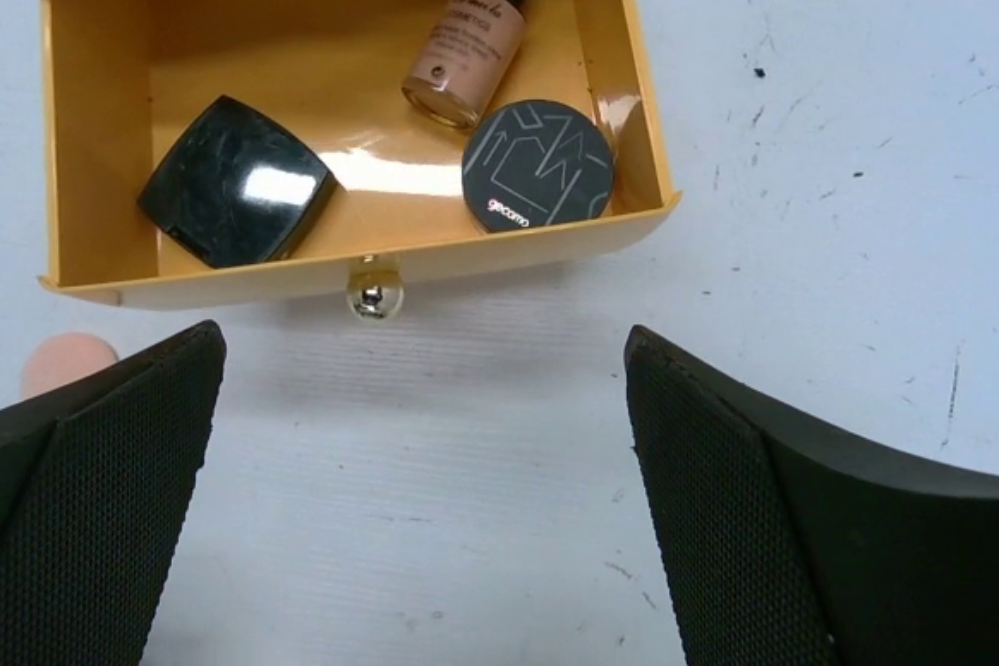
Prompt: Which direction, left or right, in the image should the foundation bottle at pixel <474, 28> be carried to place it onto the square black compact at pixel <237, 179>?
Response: Left

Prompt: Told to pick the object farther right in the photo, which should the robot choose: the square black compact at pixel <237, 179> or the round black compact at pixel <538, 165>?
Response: The round black compact

